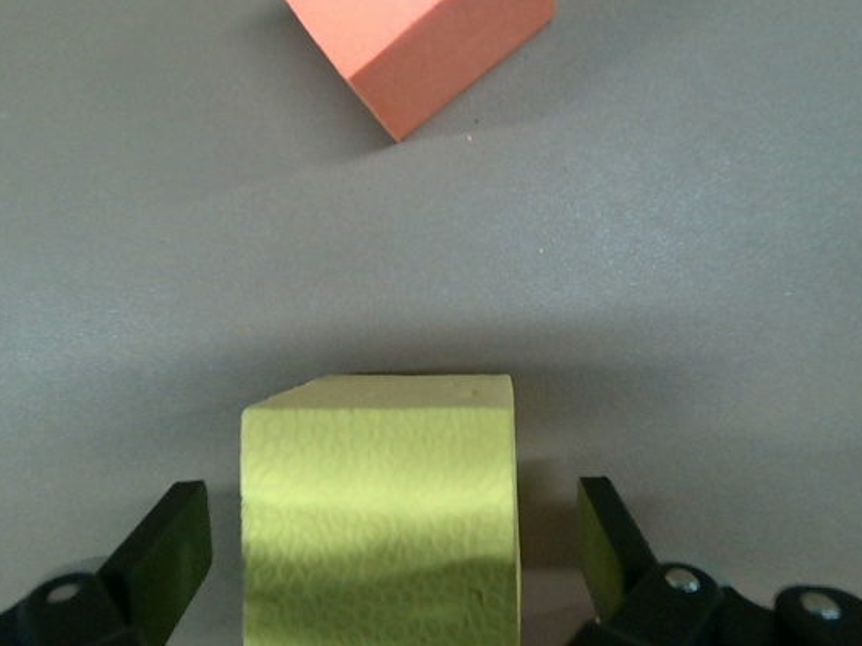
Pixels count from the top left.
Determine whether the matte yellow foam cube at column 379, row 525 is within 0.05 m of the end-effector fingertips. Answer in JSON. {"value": true}
